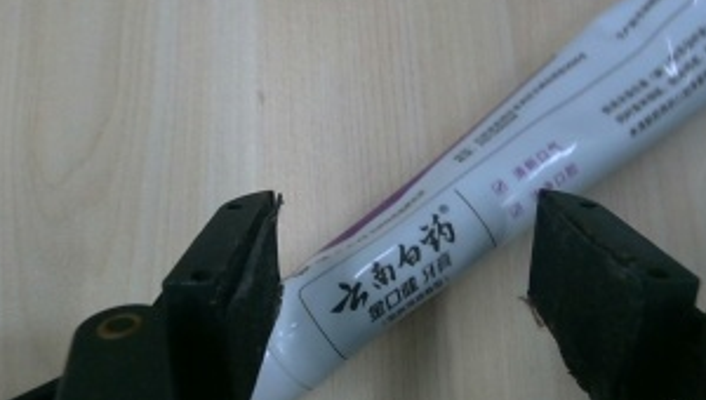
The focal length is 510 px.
Prompt: Estimate the camera's range to the white toothpaste tube seen at column 561, row 132.
Response: 4.9 inches

Prompt: Looking at this photo, is the surface at column 422, row 380 or the surface at column 149, row 135 farther from where the picture was taken?
Response: The surface at column 149, row 135

Prompt: From where the camera sits, does the surface at column 295, row 48 lie nearer than the surface at column 627, row 29? Yes or no?
Response: No

Prompt: What is the true 3D distance from the white toothpaste tube seen at column 561, row 132 to the surface at column 627, row 29?
Response: 1.5 inches

Prompt: Work out how far the surface at column 307, row 74 is from the camera's viewpoint.
Response: 6.3 inches

Prompt: What's the camera depth reading for the surface at column 123, row 161?
Response: 6.4 inches

